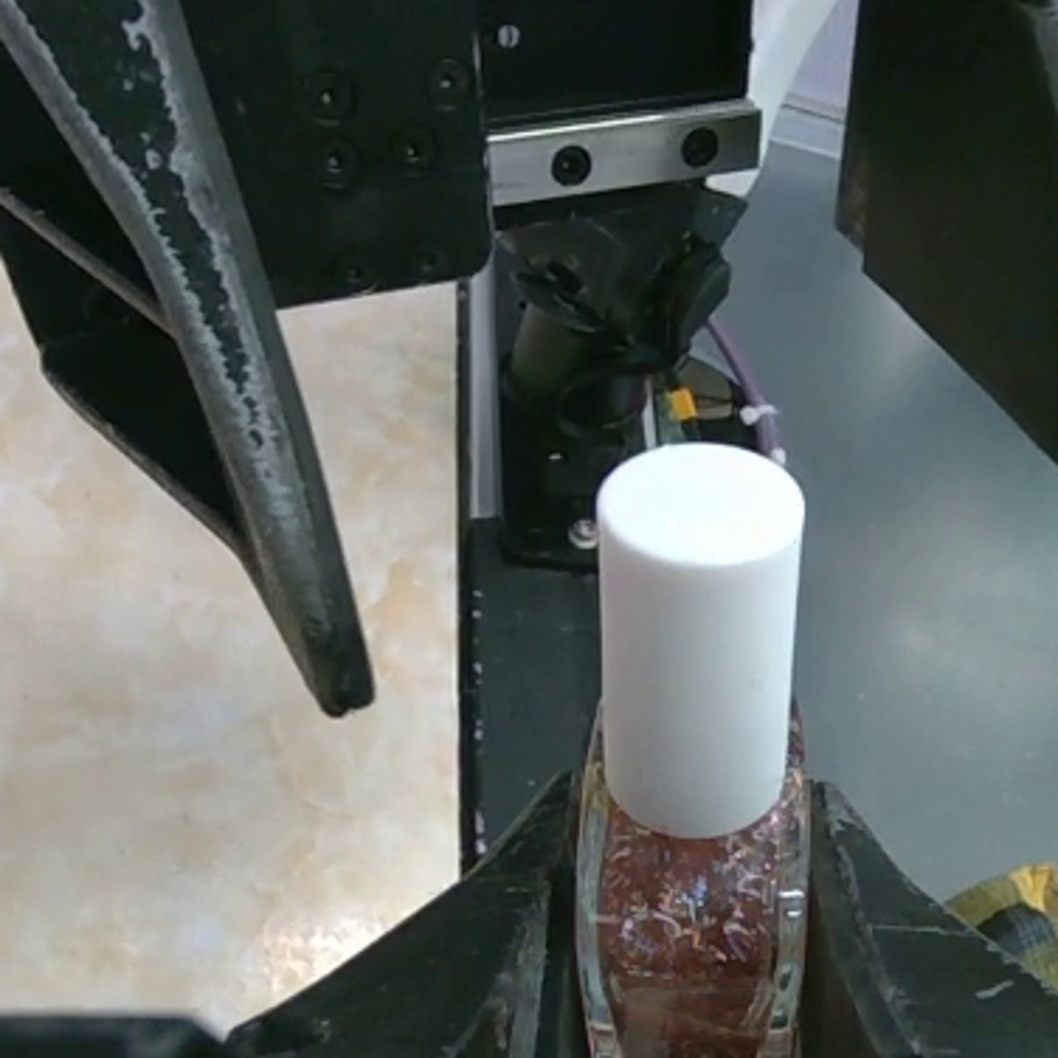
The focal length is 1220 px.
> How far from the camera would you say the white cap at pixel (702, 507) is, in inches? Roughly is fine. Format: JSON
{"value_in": 4}
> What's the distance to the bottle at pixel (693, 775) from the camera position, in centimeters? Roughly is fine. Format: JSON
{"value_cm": 10}
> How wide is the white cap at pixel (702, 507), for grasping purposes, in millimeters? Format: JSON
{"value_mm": 15}
